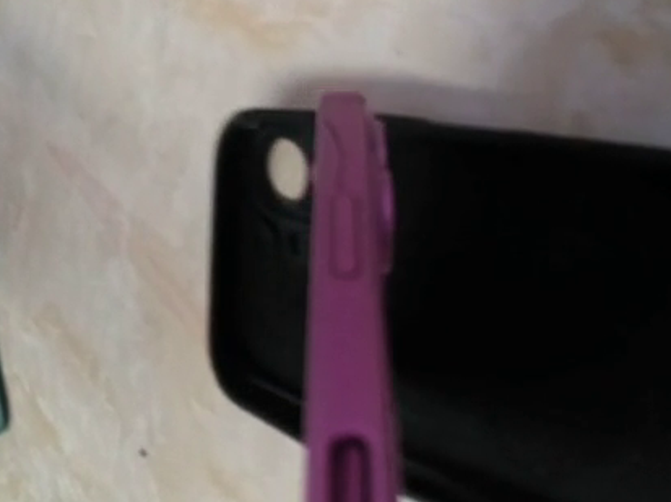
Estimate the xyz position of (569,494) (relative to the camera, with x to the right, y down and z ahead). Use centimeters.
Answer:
(4.3, 4.5, 14.7)

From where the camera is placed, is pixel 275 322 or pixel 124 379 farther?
pixel 124 379

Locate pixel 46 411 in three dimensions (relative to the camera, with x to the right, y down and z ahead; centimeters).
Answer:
(-11.8, 6.6, 32.7)

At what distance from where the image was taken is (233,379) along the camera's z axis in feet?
0.702

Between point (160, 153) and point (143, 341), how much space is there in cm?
6.2

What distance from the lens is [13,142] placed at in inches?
12.91

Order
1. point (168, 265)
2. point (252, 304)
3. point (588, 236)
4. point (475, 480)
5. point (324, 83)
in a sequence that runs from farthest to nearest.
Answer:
1. point (168, 265)
2. point (252, 304)
3. point (324, 83)
4. point (475, 480)
5. point (588, 236)

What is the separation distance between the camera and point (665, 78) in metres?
0.132

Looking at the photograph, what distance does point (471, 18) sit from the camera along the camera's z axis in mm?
160

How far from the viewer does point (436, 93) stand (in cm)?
16.8

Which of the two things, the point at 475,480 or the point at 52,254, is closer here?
the point at 475,480

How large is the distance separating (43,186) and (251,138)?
14.0cm

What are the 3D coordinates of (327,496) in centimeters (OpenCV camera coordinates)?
(-0.1, 2.2, 7.3)

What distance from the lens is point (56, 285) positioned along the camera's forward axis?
30.8 centimetres

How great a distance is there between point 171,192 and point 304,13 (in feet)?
0.245

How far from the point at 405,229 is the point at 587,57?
0.171ft

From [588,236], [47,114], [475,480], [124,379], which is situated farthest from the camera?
[47,114]

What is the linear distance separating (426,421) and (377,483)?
0.332 ft

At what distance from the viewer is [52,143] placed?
0.299 m

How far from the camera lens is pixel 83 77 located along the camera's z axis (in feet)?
0.913

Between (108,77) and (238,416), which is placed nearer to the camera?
(238,416)

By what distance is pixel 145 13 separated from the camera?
24.7 cm
